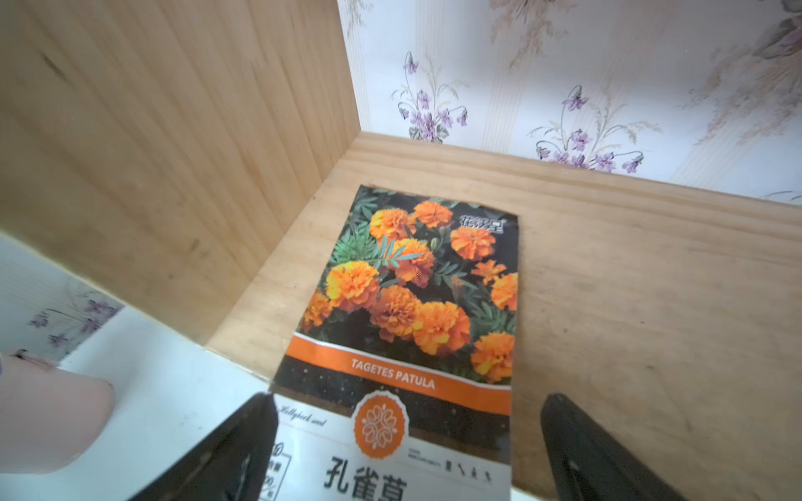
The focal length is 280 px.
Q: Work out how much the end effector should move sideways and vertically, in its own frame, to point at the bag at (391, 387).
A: Go 7 millimeters left and 25 millimeters down.
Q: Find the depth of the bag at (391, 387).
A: Depth: 132 millimeters.
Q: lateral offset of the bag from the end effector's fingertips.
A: 7 millimeters left or so.
